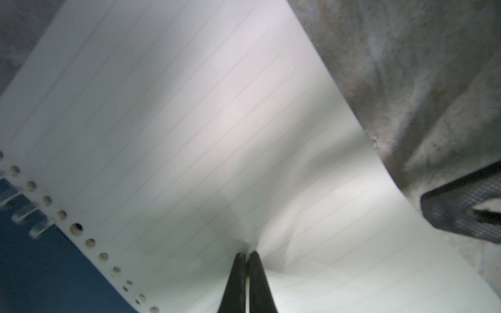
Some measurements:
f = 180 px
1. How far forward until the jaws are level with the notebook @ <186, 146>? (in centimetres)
0.8 cm from the fingertips.
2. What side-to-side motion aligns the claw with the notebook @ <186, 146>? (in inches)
Best guess: 1.0 in left.
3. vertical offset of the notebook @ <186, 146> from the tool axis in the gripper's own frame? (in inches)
Shift 2.3 in up.
